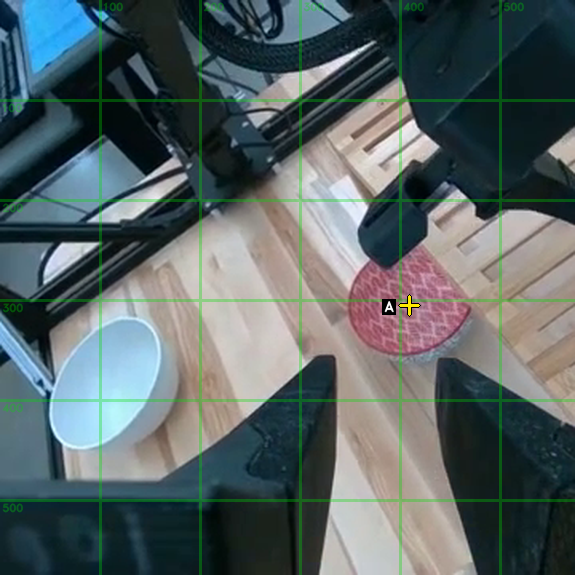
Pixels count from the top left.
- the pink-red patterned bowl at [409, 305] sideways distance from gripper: Right 5.6 cm.
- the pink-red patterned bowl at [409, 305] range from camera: 49.2 cm.
